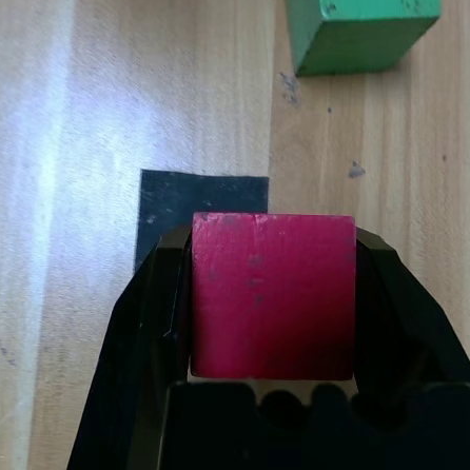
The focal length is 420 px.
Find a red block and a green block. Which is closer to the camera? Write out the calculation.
Red block: at (274, 275), depth: about 10.3 cm
Green block: at (356, 16), depth: about 13.4 cm
Compare the depths: 10.3 < 13.4
Answer: red block
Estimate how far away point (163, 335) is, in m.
0.080
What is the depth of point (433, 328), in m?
0.083
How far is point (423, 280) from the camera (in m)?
0.164
